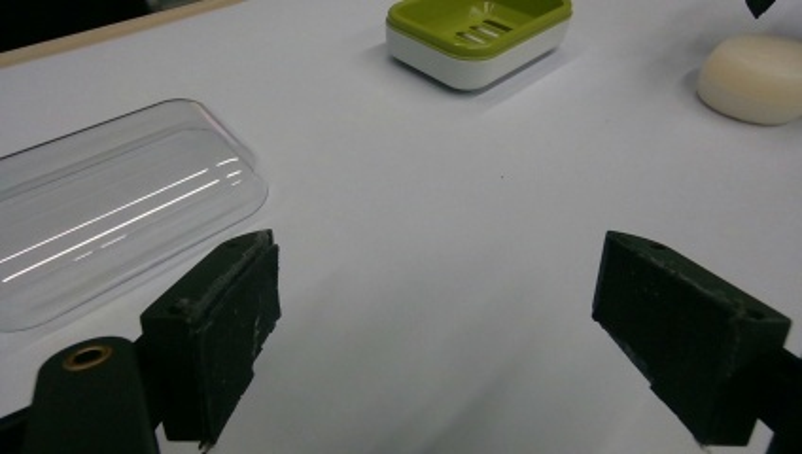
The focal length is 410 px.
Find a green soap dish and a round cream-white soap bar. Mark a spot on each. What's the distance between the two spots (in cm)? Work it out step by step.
Green soap dish: at (479, 53), depth ≈ 26.8 cm
Round cream-white soap bar: at (749, 76), depth ≈ 26.4 cm
Offset in the image plane ≈ 17.5 cm
Depth offset = 26.8 - 26.4 = 0.4 cm
Total distance = √(offset in the image plane² + depth offset²) = √(17.5² + 0.4²) = 17.5 cm
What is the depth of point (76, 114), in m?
0.273
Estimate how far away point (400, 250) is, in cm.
20.3
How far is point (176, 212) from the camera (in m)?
0.215
